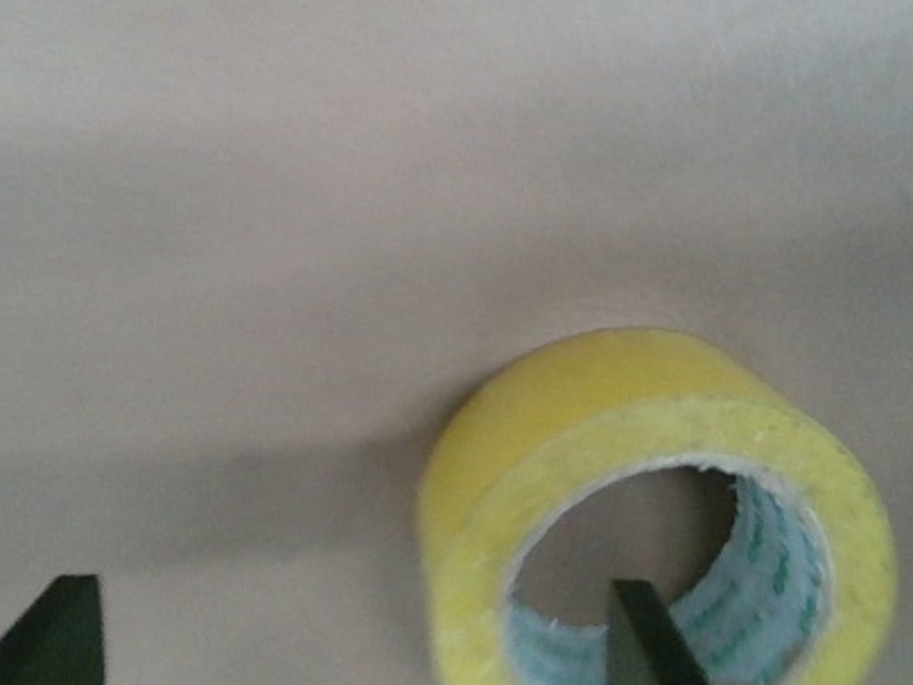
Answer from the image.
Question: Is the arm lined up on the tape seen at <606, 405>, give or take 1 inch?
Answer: No.

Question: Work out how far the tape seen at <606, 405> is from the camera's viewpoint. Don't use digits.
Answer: Seven inches.

